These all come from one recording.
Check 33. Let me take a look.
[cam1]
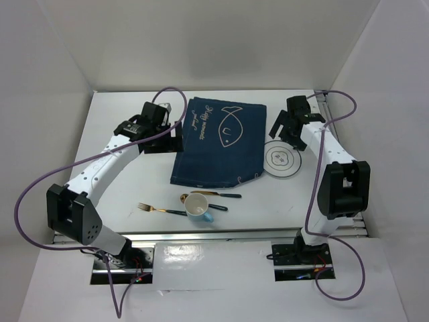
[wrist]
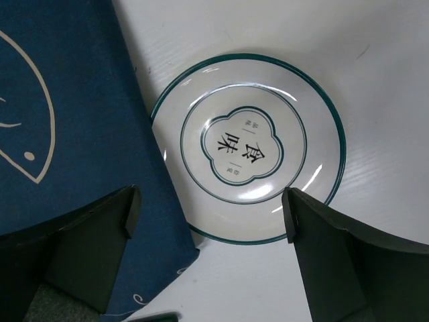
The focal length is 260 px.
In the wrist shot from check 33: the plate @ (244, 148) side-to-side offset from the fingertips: Right: 2.8 centimeters
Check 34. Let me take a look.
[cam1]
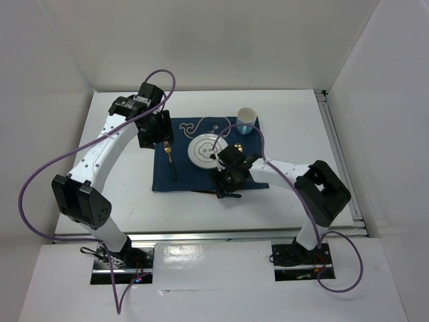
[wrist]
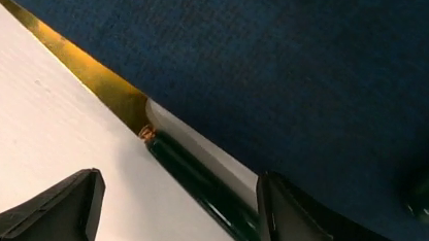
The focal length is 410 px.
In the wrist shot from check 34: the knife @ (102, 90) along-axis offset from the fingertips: 2.9 centimeters
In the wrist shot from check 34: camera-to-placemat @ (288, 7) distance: 12.6 centimeters
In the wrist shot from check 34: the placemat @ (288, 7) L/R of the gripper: Right
